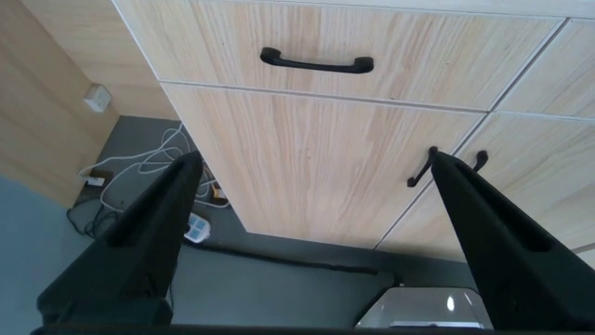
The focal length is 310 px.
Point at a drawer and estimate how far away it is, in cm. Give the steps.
Location: (449, 57)
Edges: (137, 41), (522, 64)
Size in pixels = sqrt((522 - 137)**2 + (64 - 41)**2) = 386 px
Actual size ~ 40.8 cm
Distance = focal length * actual size / size in pixels = 310 * 40.8 / 386 = 32.8 cm
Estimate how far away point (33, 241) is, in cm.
104.0
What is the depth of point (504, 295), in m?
0.088
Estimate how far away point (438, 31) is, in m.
0.285
